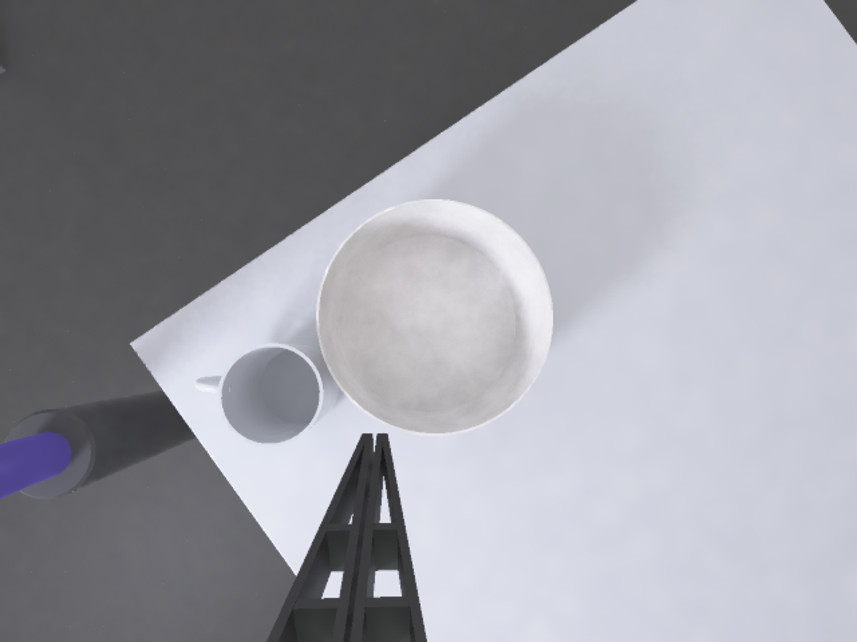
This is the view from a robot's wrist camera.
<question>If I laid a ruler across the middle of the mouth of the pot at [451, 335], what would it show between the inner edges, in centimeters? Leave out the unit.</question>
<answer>21</answer>
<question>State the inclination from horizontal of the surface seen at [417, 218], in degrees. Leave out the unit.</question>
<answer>87</answer>
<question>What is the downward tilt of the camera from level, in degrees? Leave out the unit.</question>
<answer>84</answer>
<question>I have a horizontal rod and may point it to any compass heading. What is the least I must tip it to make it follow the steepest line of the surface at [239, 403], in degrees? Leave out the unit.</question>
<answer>90</answer>
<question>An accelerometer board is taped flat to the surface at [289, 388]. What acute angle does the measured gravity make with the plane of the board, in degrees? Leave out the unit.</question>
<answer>90</answer>
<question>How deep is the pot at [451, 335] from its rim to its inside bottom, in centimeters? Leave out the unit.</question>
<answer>10</answer>
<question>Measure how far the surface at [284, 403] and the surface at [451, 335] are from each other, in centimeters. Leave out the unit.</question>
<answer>20</answer>
